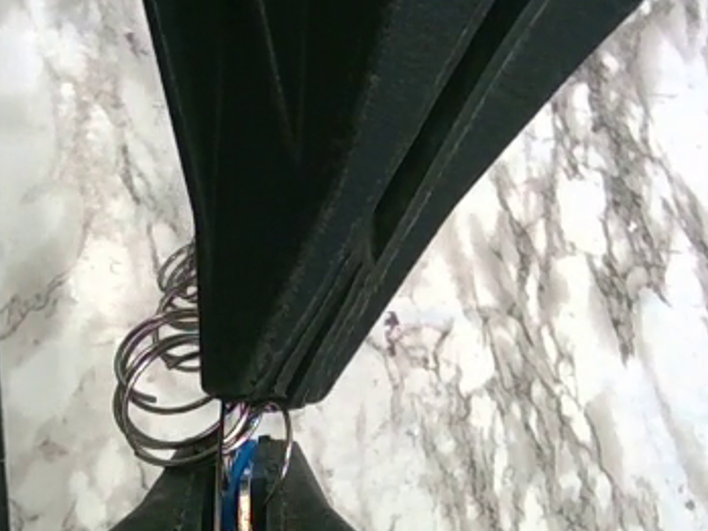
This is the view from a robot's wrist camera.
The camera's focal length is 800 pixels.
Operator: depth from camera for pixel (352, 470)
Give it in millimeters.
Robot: Roughly 419mm from the viewpoint.
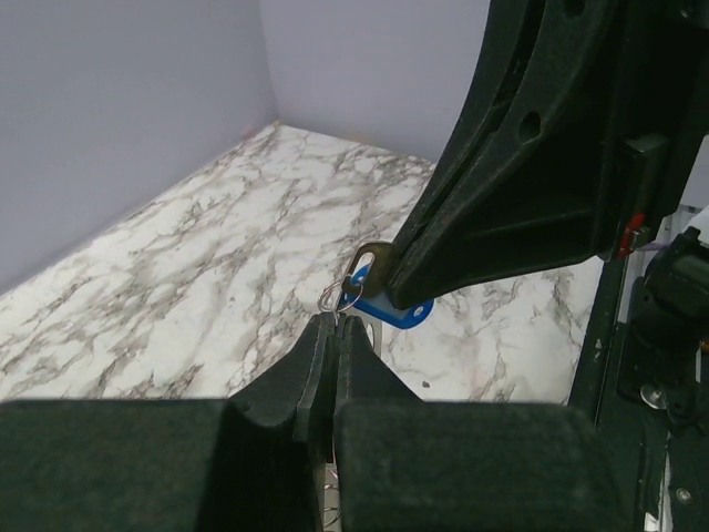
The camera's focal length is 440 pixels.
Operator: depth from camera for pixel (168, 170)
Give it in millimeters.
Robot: Roughly 785mm from the viewpoint.
